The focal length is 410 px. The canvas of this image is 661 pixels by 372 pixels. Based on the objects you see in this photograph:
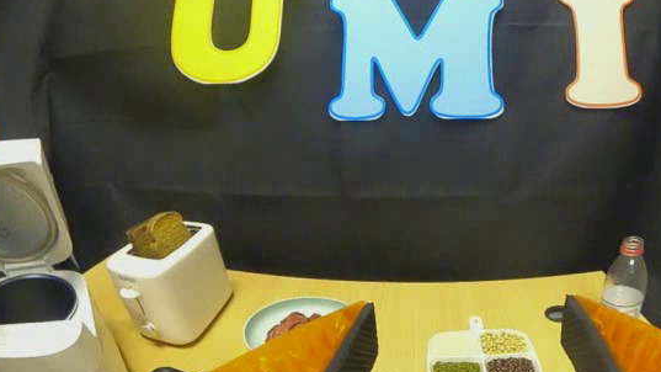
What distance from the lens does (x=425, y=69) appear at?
0.715 m

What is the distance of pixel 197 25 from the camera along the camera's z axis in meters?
0.803

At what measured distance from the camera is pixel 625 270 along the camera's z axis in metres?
0.379

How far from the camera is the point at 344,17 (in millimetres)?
734

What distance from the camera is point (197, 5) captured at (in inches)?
31.20

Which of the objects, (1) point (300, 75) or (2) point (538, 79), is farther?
(1) point (300, 75)

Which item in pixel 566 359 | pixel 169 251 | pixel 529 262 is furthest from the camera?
pixel 529 262

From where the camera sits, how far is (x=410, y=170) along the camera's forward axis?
764 millimetres

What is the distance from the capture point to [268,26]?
0.772 meters

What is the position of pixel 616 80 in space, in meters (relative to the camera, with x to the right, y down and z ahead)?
(0.559, -0.234, 0.609)

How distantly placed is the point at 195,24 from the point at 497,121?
28.05 inches

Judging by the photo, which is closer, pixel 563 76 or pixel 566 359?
pixel 566 359

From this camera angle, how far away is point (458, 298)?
2.200ft

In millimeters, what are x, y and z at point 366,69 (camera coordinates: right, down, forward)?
(63, -256, 744)

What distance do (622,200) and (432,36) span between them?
55.6 cm

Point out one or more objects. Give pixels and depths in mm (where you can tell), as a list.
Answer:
- white rice cooker [35, 336]
- clear bottle [623, 280]
- white toaster [176, 288]: 569 mm
- pale plate [275, 317]: 655 mm

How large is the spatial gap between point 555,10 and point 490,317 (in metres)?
0.685

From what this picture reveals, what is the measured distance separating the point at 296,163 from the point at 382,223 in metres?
0.225
